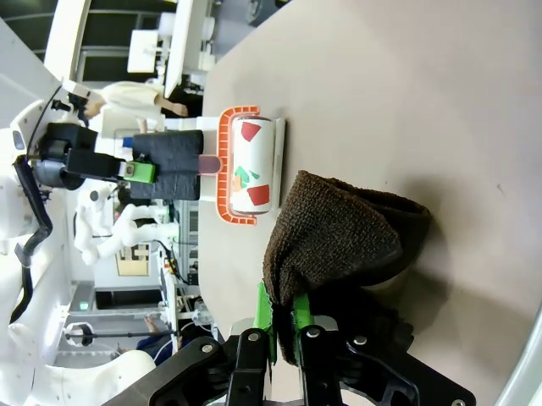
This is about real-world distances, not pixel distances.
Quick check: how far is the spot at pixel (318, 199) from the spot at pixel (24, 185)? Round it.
about 38 centimetres

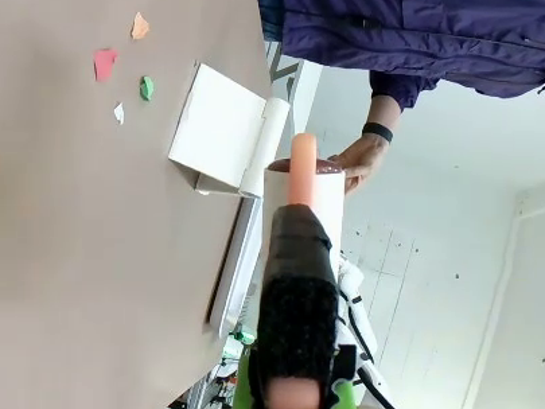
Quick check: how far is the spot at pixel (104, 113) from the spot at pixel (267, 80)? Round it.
about 55 centimetres

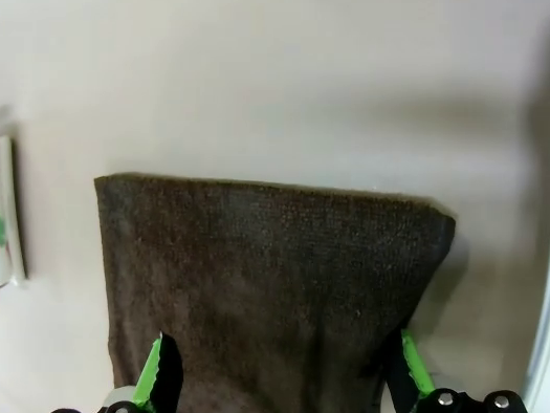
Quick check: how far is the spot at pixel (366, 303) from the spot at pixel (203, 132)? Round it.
about 10 centimetres

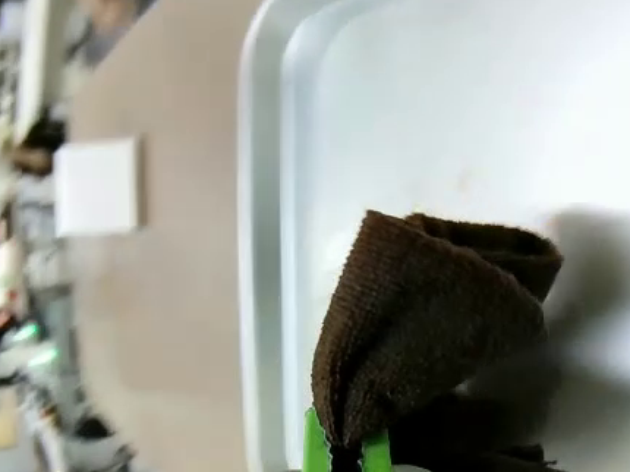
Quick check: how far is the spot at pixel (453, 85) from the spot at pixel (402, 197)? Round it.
about 6 centimetres

